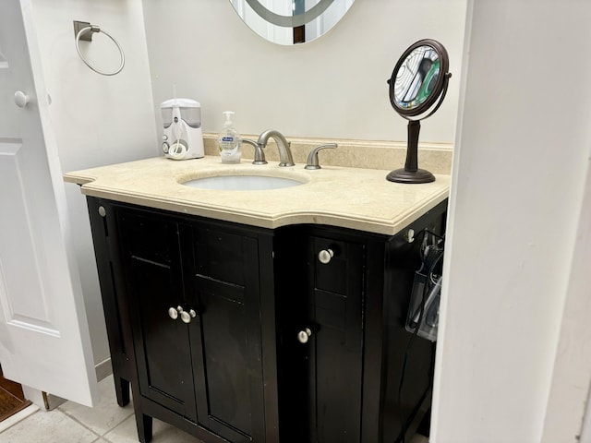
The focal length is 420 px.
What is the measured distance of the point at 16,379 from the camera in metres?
1.50

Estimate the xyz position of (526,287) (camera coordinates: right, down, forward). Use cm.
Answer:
(17, 5, 30)

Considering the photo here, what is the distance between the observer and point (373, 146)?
4.27 feet

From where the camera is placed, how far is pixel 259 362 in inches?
39.2

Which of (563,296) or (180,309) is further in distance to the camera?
(180,309)

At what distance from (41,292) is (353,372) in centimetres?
101

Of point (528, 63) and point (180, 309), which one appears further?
point (180, 309)

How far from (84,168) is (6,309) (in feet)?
1.79

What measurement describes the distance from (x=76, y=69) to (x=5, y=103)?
0.38 m

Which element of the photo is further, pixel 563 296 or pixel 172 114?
pixel 172 114

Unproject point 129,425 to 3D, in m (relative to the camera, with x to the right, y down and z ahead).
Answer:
(-0.58, 0.71, 1.46)

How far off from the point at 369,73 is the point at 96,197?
888 millimetres

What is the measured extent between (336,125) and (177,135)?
0.58 metres

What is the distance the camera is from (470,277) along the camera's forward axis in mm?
329

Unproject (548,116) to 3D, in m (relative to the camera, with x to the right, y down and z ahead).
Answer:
(0.16, -0.07, 0.27)

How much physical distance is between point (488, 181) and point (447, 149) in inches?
37.3

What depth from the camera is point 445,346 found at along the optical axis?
360mm

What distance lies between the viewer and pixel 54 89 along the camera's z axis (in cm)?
142

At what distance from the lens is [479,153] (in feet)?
0.99

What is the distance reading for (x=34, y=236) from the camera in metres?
1.26

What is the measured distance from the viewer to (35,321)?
1.38 meters

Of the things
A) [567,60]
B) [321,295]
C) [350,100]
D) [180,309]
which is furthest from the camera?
[350,100]

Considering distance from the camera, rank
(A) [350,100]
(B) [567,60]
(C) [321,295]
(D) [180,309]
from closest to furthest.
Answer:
(B) [567,60] → (C) [321,295] → (D) [180,309] → (A) [350,100]
